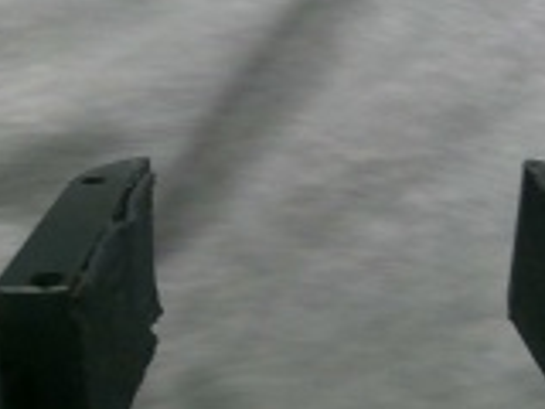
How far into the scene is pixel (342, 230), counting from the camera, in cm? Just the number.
14.8
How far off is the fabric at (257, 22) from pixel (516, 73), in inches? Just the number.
2.4
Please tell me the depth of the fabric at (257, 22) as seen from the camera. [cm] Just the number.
16.5
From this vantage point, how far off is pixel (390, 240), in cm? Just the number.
14.7
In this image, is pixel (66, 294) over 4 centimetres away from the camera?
yes
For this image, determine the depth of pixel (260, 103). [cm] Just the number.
15.7
